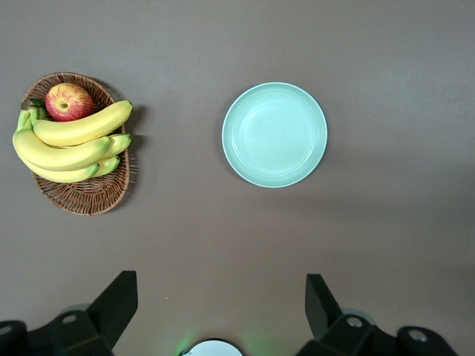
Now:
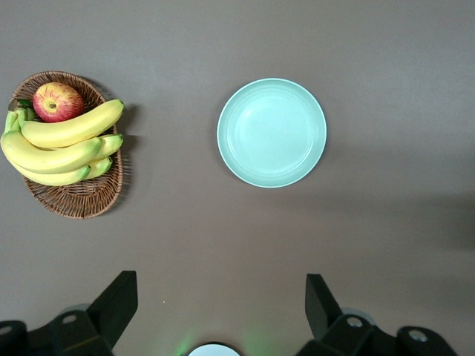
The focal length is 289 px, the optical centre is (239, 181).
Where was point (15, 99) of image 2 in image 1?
[28, 98]
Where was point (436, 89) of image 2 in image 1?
[433, 95]
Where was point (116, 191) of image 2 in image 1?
[123, 189]
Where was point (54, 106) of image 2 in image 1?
[66, 106]
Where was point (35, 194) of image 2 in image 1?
[44, 191]
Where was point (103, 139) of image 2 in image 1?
[112, 138]
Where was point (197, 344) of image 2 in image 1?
[198, 340]
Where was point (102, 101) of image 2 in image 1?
[112, 101]
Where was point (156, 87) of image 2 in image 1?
[164, 89]
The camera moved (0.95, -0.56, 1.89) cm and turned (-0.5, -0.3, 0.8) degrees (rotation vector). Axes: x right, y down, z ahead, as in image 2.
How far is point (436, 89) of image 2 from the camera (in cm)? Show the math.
Same point in image 1: (433, 95)
Lens distortion: small
With the camera's turn undone = (433, 95) rotated by (0.5, 0.3, -0.8) degrees = (434, 89)
Shift in x = 434 - 436 = -2 px, too small to triangulate
Depth by eye ≈ 52.2 cm
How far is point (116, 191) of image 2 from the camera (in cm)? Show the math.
Same point in image 1: (123, 189)
Lens distortion: small
With the camera's turn undone = (123, 189) rotated by (0.5, 0.3, -0.8) degrees = (125, 188)
Shift in x = 125 - 116 = 9 px, too small to triangulate
Depth by eye ≈ 56.1 cm
